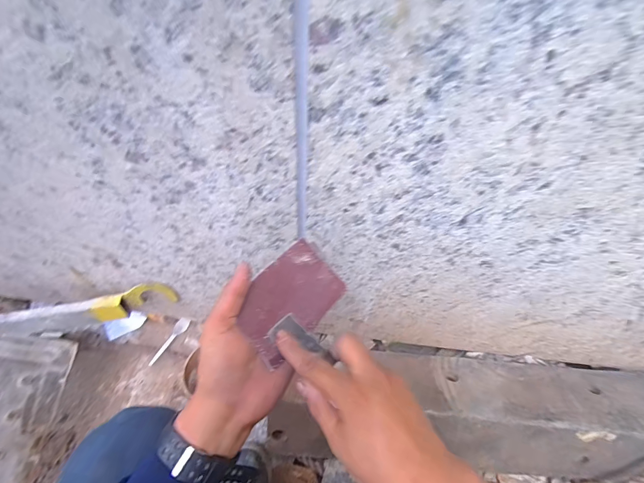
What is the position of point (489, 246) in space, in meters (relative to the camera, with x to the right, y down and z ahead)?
(0.243, 0.007, 0.475)

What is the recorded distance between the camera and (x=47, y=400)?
624 millimetres

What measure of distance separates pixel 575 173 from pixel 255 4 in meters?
0.368

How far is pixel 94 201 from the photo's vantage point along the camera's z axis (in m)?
0.484

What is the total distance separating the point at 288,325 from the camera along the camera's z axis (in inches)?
12.52

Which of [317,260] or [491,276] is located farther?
[491,276]

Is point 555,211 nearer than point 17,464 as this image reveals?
Yes

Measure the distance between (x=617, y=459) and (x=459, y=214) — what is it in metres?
0.657

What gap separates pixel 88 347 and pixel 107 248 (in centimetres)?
41.8

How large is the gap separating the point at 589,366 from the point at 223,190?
35.81 inches

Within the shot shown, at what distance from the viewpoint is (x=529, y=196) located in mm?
396

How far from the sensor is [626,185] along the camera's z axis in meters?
0.366

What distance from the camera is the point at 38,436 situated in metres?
0.593

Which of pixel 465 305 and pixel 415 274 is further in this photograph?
pixel 465 305

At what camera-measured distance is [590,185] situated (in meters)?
0.372

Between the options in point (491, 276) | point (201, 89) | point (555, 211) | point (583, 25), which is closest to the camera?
point (583, 25)

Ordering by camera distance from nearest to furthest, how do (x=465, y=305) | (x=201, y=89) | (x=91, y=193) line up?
(x=201, y=89), (x=91, y=193), (x=465, y=305)

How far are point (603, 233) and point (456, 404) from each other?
0.405 m

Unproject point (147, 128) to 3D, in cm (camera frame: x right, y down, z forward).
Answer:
(-20.0, -12.9, 37.5)

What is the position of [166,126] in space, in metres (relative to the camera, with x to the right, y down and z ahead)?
(-0.174, -0.129, 0.368)

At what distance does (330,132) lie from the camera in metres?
0.358

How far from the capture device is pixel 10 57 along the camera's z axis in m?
0.326

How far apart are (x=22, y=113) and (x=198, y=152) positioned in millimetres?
198
